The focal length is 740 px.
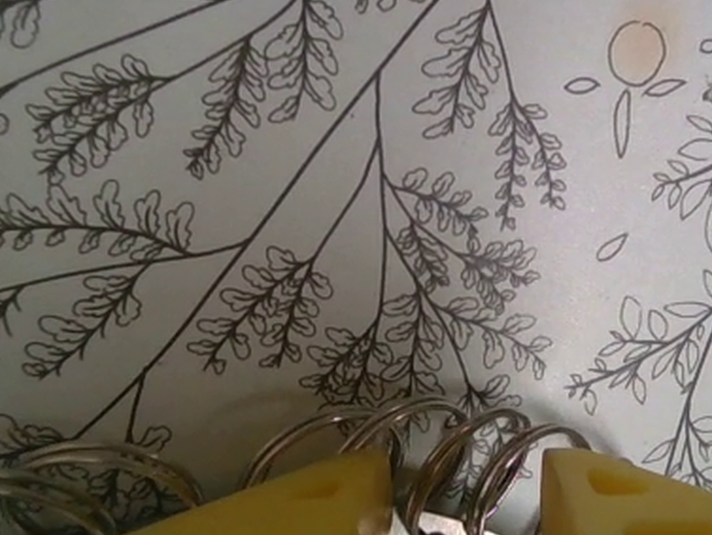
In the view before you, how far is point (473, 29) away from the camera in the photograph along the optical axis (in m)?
0.093

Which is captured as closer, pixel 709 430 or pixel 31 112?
pixel 31 112

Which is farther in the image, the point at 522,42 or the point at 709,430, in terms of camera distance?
the point at 709,430

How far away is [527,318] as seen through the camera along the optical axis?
105mm

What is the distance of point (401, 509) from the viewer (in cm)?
10.9

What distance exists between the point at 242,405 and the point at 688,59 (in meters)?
0.079

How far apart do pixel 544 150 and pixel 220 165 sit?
4.3 cm

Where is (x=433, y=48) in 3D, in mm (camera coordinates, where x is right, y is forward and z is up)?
(10, 93, 28)

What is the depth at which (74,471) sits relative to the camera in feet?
0.330

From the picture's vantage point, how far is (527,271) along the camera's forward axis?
103mm

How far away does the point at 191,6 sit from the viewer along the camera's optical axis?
0.088m

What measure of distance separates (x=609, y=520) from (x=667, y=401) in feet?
0.161

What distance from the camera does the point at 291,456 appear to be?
10.4 cm

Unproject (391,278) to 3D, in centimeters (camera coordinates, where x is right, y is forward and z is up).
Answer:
(0.5, 10.0, -0.1)

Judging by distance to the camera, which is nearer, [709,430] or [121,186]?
[121,186]

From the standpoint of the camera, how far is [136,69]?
89 mm

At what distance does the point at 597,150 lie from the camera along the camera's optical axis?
100mm

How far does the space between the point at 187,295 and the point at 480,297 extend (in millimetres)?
39

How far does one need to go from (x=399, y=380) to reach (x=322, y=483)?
2.3cm

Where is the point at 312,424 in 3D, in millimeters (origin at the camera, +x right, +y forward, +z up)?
(-6, 104, -21)

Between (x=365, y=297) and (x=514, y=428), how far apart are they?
3.1 centimetres
